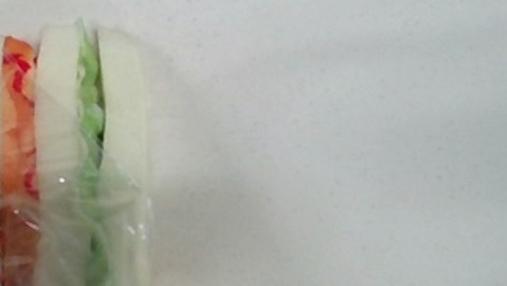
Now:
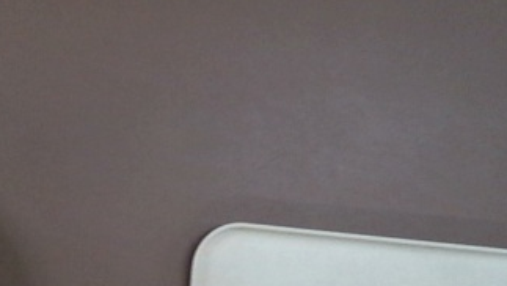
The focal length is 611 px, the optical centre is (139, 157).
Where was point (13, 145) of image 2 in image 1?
out of view
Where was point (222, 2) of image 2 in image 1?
out of view
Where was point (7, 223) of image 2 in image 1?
out of view
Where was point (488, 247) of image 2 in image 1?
out of view
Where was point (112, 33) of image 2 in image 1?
out of view
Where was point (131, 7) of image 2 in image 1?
out of view
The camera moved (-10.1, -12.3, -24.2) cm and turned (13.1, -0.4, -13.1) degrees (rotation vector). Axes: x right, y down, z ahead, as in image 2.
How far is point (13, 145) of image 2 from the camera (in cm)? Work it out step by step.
Same point in image 1: out of view, so can't triangulate
Depth ≈ 45.7 cm
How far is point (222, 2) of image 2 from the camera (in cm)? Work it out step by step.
Same point in image 1: out of view, so can't triangulate
Depth ≈ 46.7 cm
